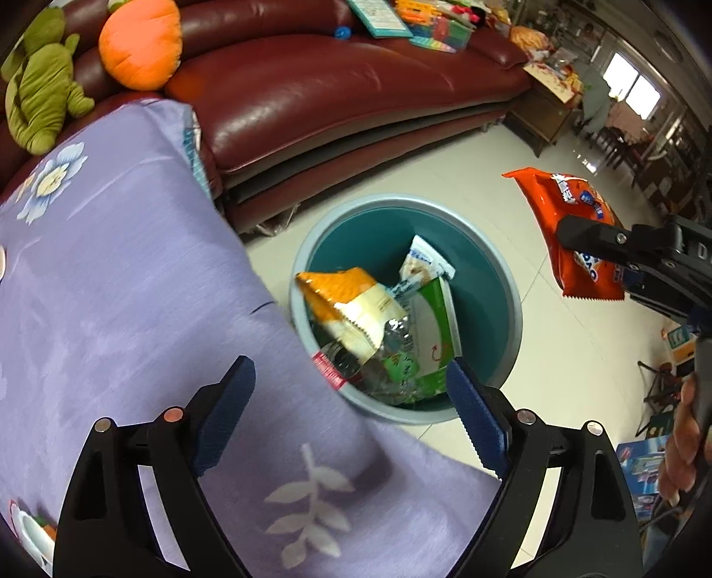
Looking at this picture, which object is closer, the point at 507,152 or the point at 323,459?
the point at 323,459

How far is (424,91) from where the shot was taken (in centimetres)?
56.6

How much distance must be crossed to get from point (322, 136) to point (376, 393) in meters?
0.477

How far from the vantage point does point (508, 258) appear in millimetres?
855

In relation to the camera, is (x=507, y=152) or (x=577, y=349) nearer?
(x=577, y=349)

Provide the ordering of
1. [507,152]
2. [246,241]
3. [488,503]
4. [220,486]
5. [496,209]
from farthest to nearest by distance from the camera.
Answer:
[507,152] > [496,209] > [246,241] > [488,503] > [220,486]

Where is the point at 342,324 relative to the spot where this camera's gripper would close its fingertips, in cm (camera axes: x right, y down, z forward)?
(-0.4, -0.8, 7.9)

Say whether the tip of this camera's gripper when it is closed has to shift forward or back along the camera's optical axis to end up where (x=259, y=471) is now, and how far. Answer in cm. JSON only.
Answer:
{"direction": "back", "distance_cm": 2.0}

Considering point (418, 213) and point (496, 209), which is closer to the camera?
point (418, 213)

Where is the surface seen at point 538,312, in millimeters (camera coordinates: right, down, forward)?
(658, 79, 780)

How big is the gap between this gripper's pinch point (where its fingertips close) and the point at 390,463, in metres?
0.068

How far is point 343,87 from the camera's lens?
0.441 metres

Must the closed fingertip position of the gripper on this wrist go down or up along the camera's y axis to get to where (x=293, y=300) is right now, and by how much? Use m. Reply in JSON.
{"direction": "up", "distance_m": 0.026}

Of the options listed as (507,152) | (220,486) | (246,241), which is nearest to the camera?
(220,486)

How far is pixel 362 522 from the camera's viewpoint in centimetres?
10.5

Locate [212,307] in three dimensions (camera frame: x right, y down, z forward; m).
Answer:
(-0.078, 0.010, 0.143)

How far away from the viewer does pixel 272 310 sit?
16.3 centimetres

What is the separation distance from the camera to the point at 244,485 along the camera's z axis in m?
0.105

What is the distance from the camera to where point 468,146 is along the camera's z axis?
113.4 cm

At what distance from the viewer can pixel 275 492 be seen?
0.106 m

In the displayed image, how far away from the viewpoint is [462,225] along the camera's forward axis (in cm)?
28.6

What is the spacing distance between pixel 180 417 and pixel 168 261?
0.394 feet

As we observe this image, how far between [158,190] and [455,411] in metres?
0.300

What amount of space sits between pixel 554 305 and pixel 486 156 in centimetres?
79.7

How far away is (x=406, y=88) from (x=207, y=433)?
2.388 feet

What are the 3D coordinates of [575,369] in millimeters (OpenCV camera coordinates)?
(822, 290, 704)

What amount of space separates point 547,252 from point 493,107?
0.731 metres
